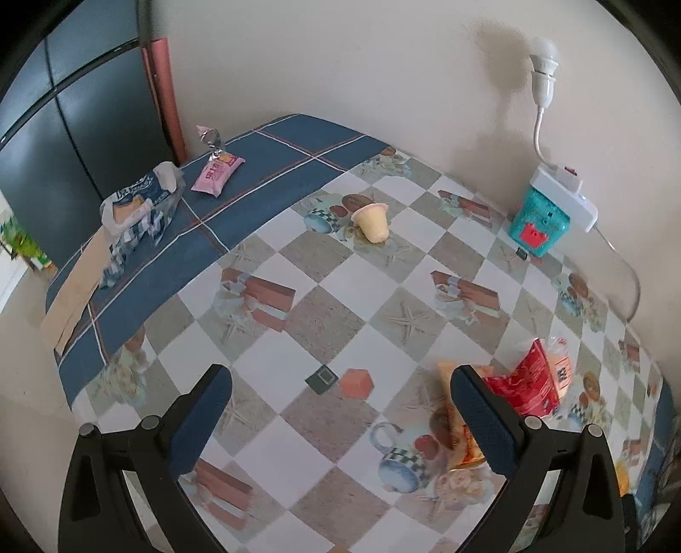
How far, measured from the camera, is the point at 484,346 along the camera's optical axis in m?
0.249

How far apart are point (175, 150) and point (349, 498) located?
5.199ft

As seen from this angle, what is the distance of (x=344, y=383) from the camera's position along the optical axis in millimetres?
227

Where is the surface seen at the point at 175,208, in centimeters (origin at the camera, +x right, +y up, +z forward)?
(-25.9, 13.2, 34.0)

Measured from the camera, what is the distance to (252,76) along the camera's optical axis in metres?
0.526

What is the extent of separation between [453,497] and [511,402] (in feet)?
0.342

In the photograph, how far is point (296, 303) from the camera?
267 millimetres

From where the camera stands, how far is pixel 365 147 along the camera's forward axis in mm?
440

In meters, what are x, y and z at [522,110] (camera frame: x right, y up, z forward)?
(0.270, 0.269, 0.243)

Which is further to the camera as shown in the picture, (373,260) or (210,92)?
(210,92)

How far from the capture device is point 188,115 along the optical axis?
2.890 ft

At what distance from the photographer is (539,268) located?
0.314 meters

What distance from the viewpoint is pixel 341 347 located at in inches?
9.64

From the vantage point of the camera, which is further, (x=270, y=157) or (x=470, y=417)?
(x=270, y=157)

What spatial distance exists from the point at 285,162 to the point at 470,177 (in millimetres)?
325

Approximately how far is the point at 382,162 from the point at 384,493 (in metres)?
0.465

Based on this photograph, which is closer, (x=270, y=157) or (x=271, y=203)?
(x=271, y=203)

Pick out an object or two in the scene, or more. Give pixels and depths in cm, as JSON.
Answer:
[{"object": "blue-white bag", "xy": [136, 209], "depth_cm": 29.6}, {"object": "red packet", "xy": [528, 383], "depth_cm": 17.4}, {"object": "pink packet", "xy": [217, 172], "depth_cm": 34.1}, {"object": "silver candy", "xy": [211, 138], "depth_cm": 32.2}, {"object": "pudding cup", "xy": [371, 221], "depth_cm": 29.3}]
